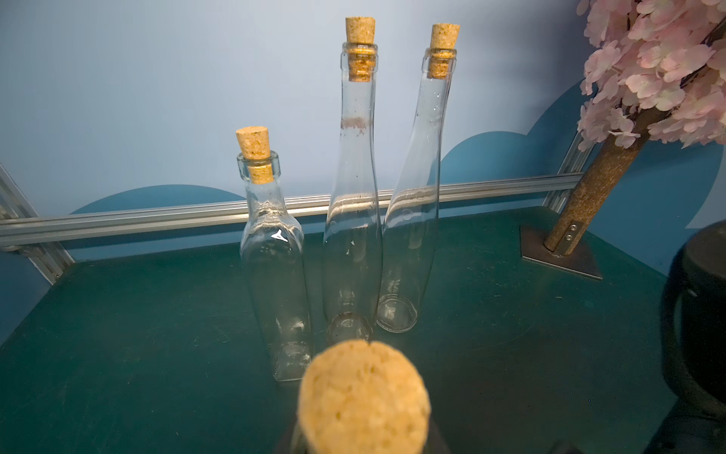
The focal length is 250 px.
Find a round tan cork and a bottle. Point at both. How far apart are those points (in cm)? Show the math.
Round tan cork: pixel (359, 25), depth: about 17.4 cm
Bottle: pixel (270, 248), depth: about 20.7 cm
Offset in the image plane: about 16.0 cm
Depth offset = 20.7 - 17.4 = 3.3 cm
Straight-line distance = sqrt(offset in the image plane^2 + depth offset^2) = sqrt(16.0^2 + 3.3^2) = 16.3 cm
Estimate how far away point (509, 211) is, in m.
0.696
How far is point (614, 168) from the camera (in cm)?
44.1
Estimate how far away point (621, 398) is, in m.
0.324
